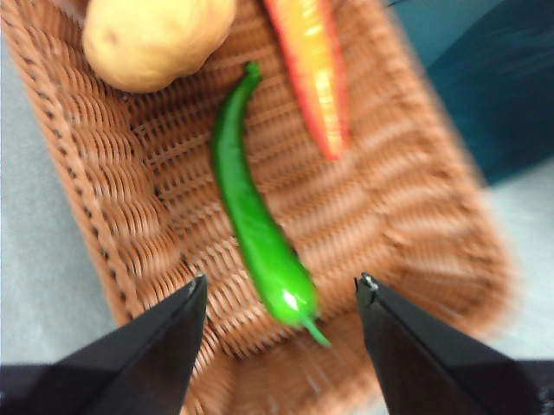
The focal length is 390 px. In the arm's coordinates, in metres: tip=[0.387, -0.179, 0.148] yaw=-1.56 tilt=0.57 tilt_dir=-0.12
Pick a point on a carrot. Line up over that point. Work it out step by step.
Carrot: at (317, 69)
Going straight down, the gripper lands at: (271, 296)
Error right in the image ≈ 0.026 m
Error up in the image ≈ 0.131 m
Image right, in the arm's axes = (cos(yaw), sin(yaw)) = (cos(-1.56), sin(-1.56)) = (0.011, -1.000)
Image up, in the arm's axes = (-sin(yaw), cos(yaw)) = (1.000, 0.011)
Move = error right × image right + error up × image up = 0.026 × (0.011, -1.000) + 0.131 × (1.000, 0.011) = (0.131, -0.025) m
Target = tip + move = (0.387, -0.179) + (0.131, -0.025) = (0.518, -0.204) m
Distance to move = √(0.131² + (-0.025)²) = 0.133 m
Lined up before the move (within 0.02 m)? 0.133 ≥ 0.02, so no
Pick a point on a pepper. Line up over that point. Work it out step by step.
Pepper: at (255, 217)
Going straight down, the gripper lands at: (271, 296)
Error right in the image ≈ -0.010 m
Error up in the image ≈ 0.043 m
Image right, in the arm's axes = (cos(yaw), sin(yaw)) = (cos(-1.56), sin(-1.56)) = (0.011, -1.000)
Image up, in the arm's axes = (-sin(yaw), cos(yaw)) = (1.000, 0.011)
Move = error right × image right + error up × image up = -0.010 × (0.011, -1.000) + 0.043 × (1.000, 0.011) = (0.043, 0.010) m
Target = tip + move = (0.387, -0.179) + (0.043, 0.010) = (0.430, -0.169) m
Distance to move = √(0.043² + 0.010²) = 0.044 m
Lined up before the move (within 0.02 m)? 0.044 ≥ 0.02, so no
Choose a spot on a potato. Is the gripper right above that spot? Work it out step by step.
Potato: at (151, 38)
Going straight down, the gripper lands at: (271, 296)
Error right in the image ≈ -0.065 m
Error up in the image ≈ 0.134 m
Image right, in the arm's axes = (cos(yaw), sin(yaw)) = (cos(-1.56), sin(-1.56)) = (0.011, -1.000)
Image up, in the arm's axes = (-sin(yaw), cos(yaw)) = (1.000, 0.011)
Move = error right × image right + error up × image up = -0.065 × (0.011, -1.000) + 0.134 × (1.000, 0.011) = (0.133, 0.066) m
Target = tip + move = (0.387, -0.179) + (0.133, 0.066) = (0.520, -0.113) m
Distance to move = √(0.133² + 0.066²) = 0.148 m
Lined up (within 0.02 m)? 0.148 ≥ 0.02, so no
